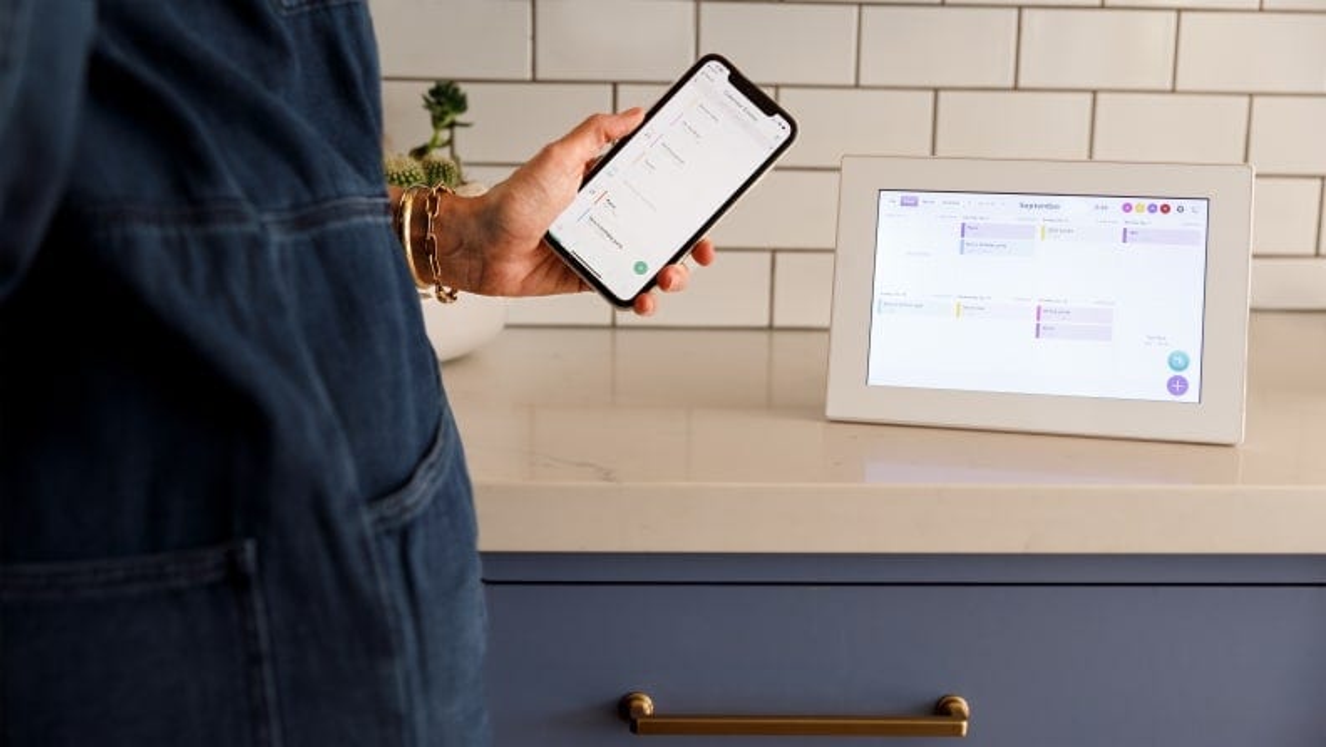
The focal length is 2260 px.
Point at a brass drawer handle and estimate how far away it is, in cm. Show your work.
Pixel: (799, 726)
Edge pixels: (621, 716), (966, 726)
Size in the image = √((966 − 621)² + (726 − 716)²) = 345 px
Real size ≈ 18.4 cm
Distance = focal length × real size / size in the image = 2260 × 18.4 / 345 = 120.5 cm
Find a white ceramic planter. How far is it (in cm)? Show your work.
Pixel: (464, 312)
Edge pixels: (457, 357), (477, 183)
Size in the image = √((477 − 457)² + (357 − 183)²) = 175 px
Real size ≈ 11.2 cm
Distance = focal length × real size / size in the image = 2260 × 11.2 / 175 = 144.6 cm
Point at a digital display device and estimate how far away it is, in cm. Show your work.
Pixel: (1043, 297)
Edge pixels: (836, 290), (1244, 303)
Size in the image = √((1244 − 836)² + (303 − 290)²) = 408 px
Real size ≈ 23.3 cm
Distance = focal length × real size / size in the image = 2260 × 23.3 / 408 = 129.1 cm
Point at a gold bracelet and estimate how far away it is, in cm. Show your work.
Pixel: (429, 248)
Edge pixels: (414, 186), (439, 302)
Size in the image = √((439 − 414)² + (302 − 186)²) = 119 px
Real size ≈ 6.5 cm
Distance = focal length × real size / size in the image = 2260 × 6.5 / 119 = 123.4 cm
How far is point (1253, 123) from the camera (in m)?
1.599
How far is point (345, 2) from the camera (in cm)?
89.8
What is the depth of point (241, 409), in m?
0.830
